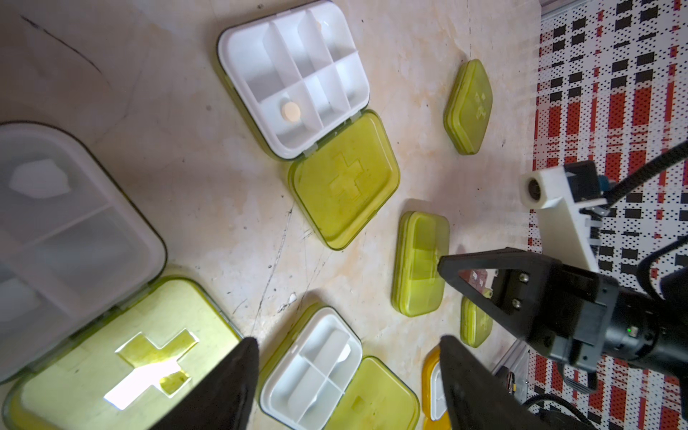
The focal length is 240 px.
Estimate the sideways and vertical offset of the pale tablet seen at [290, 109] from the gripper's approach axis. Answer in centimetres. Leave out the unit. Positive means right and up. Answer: -3.3, 7.4
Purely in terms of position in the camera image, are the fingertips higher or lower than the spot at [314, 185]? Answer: lower
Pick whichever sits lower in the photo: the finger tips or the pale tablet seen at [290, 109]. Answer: the finger tips
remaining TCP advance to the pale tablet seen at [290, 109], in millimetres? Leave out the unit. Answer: 91
